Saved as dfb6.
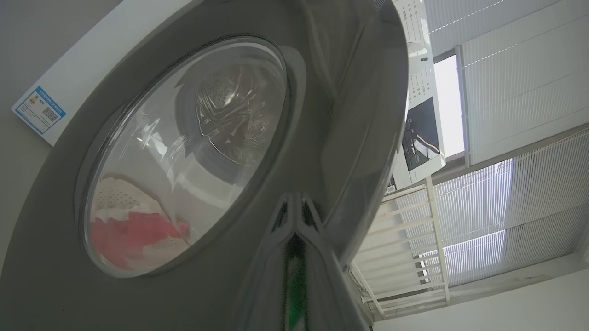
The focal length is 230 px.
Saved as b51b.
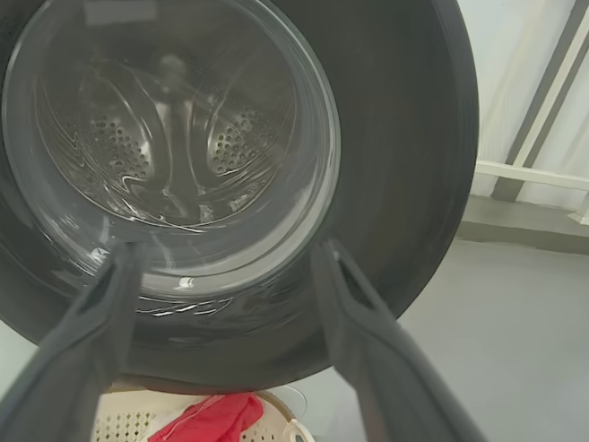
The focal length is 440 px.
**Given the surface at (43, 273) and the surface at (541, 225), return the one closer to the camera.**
the surface at (43, 273)

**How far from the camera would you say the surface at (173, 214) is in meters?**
0.47 m

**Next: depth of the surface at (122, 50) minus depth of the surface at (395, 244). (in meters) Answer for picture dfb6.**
-1.50 m

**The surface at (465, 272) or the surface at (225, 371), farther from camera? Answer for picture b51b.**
the surface at (465, 272)

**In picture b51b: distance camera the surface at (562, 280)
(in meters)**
1.43 m

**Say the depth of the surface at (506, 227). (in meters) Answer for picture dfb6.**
1.82 m

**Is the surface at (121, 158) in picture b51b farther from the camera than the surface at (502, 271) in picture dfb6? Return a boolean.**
false

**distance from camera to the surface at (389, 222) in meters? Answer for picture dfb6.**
1.76 m

